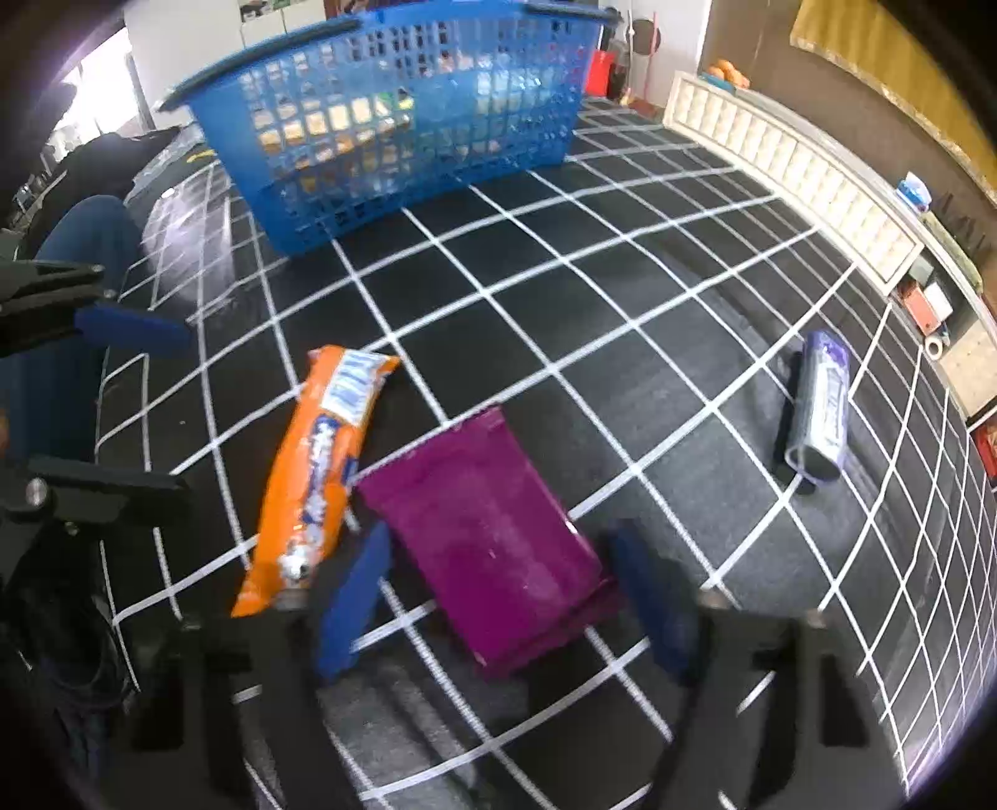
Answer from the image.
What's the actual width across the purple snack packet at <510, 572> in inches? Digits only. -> 1.8
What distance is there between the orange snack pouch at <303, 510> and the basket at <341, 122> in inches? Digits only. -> 6.6
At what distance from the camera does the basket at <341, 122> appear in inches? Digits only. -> 4.9
